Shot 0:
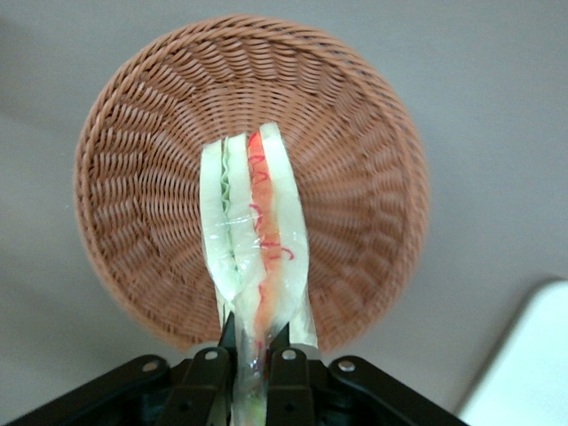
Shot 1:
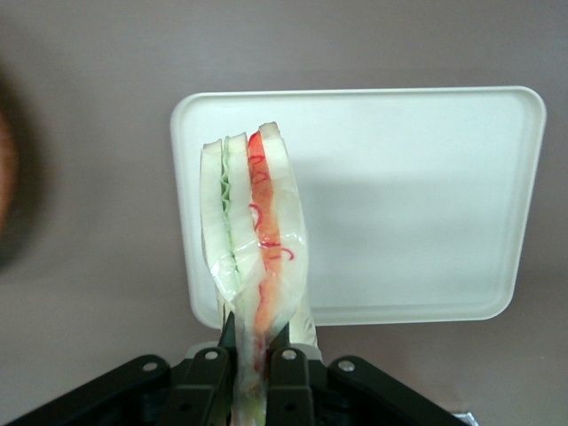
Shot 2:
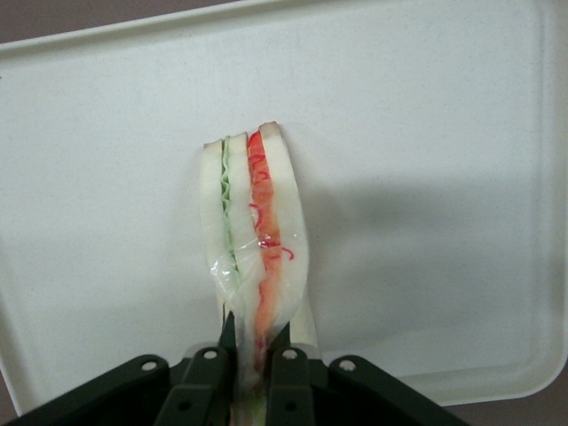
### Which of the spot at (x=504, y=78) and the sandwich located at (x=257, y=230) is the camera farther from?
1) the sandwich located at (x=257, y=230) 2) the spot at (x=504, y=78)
2) the spot at (x=504, y=78)

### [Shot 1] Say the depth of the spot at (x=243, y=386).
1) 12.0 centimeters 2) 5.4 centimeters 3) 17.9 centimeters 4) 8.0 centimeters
1) 12.0 centimeters

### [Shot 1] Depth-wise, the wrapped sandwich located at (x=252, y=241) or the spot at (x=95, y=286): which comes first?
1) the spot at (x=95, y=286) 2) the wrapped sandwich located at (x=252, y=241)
2) the wrapped sandwich located at (x=252, y=241)

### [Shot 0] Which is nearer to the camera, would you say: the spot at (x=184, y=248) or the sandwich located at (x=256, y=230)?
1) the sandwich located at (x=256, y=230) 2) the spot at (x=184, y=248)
1) the sandwich located at (x=256, y=230)

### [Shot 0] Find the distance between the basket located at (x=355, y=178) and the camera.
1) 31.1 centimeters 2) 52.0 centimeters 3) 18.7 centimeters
1) 31.1 centimeters

